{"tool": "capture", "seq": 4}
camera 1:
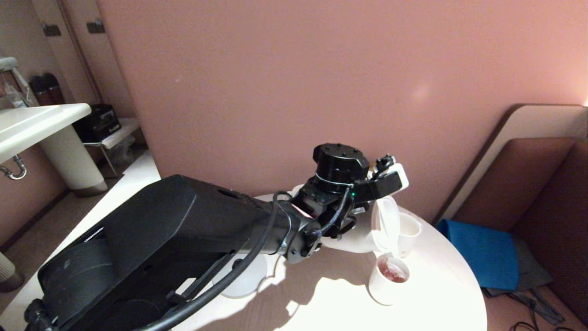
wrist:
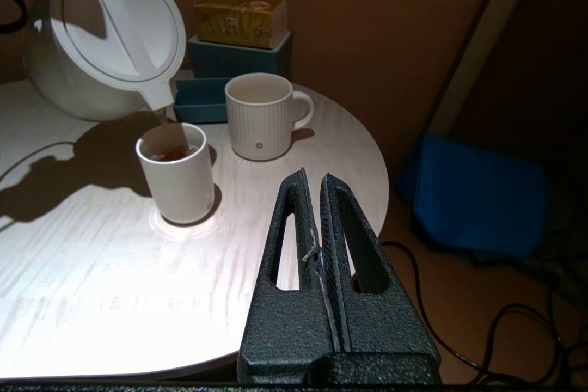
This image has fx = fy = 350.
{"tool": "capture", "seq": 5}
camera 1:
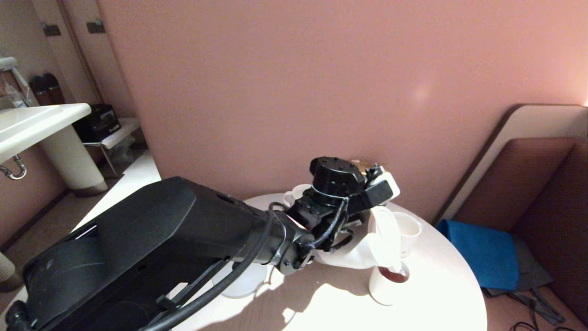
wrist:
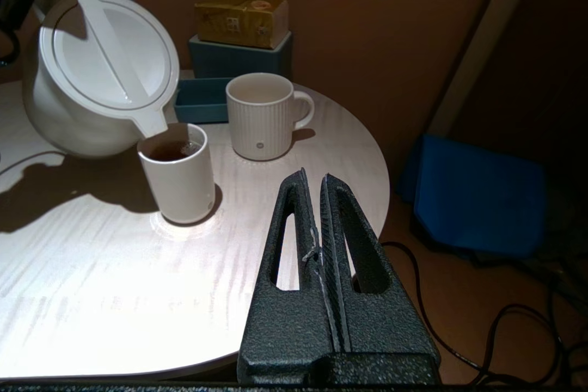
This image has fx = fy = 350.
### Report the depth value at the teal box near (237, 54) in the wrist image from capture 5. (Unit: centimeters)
58.3 centimeters

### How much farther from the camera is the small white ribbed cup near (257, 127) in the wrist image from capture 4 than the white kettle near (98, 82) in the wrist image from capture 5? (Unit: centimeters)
17.0 centimeters

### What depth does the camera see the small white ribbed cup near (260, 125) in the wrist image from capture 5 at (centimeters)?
45.3 centimeters

